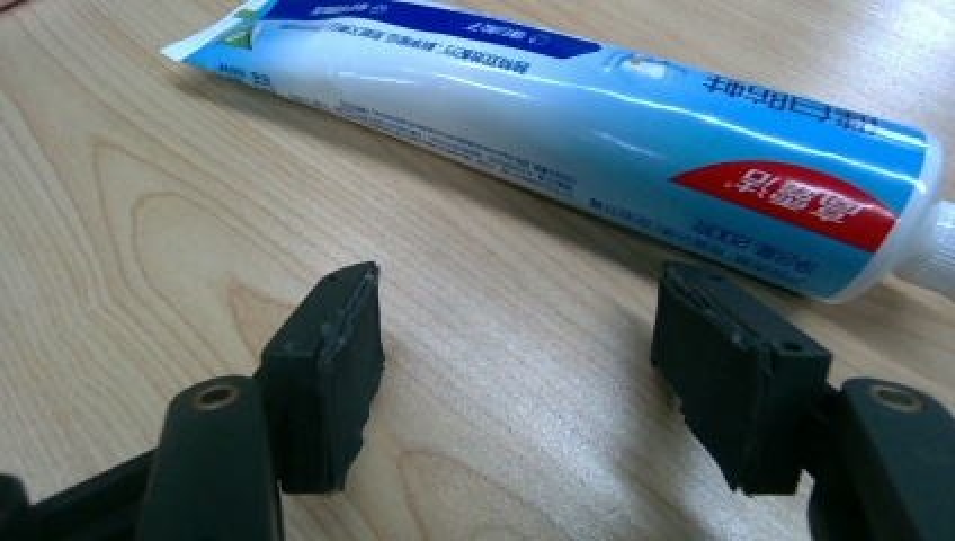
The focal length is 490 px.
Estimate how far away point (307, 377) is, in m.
0.063
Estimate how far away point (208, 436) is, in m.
0.054
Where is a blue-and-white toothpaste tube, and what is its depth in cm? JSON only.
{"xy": [766, 179], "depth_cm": 9.2}
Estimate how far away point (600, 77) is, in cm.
10.4
